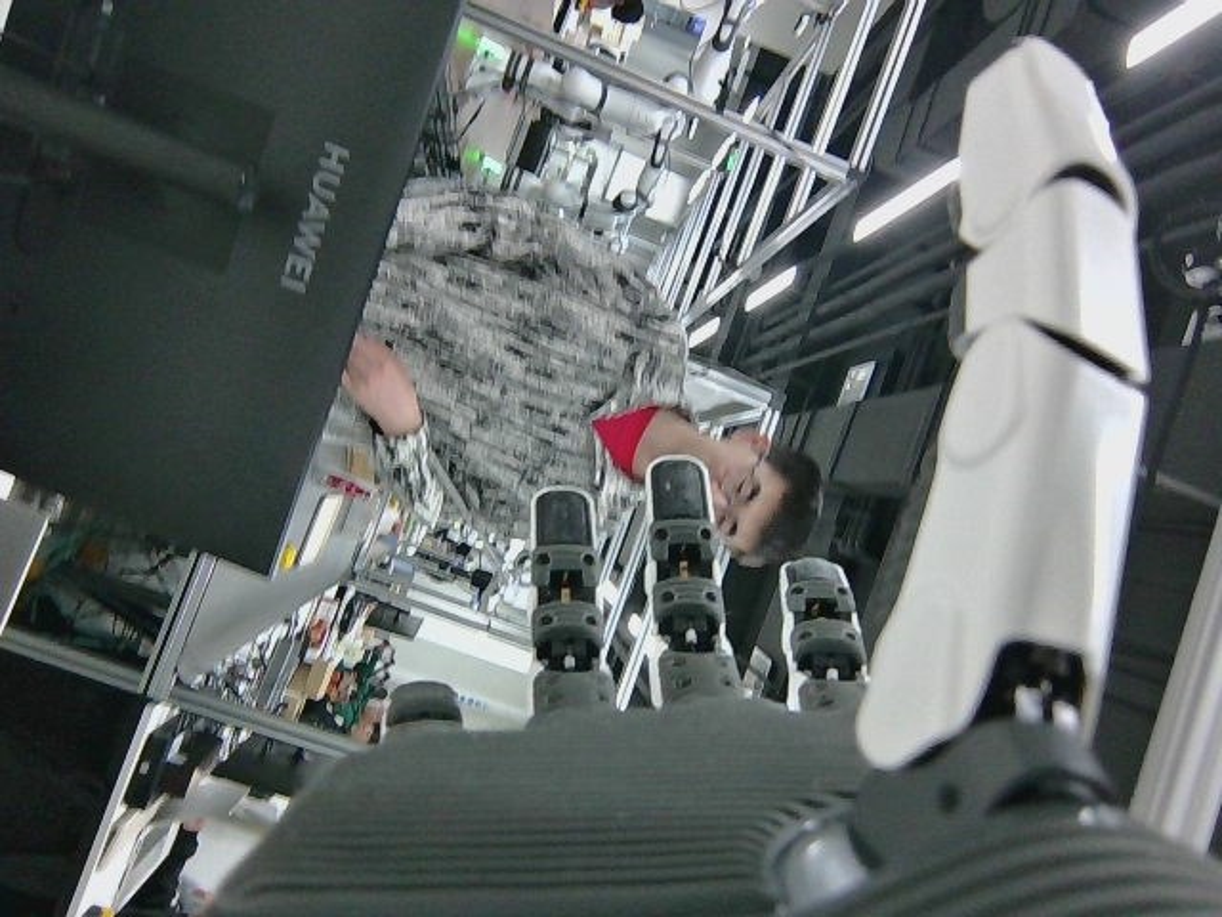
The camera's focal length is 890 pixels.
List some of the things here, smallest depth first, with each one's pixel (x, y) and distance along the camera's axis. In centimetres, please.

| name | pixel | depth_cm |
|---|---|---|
| black Huawei monitor | [172, 356] | 65.2 |
| metal frame | [159, 677] | 190.8 |

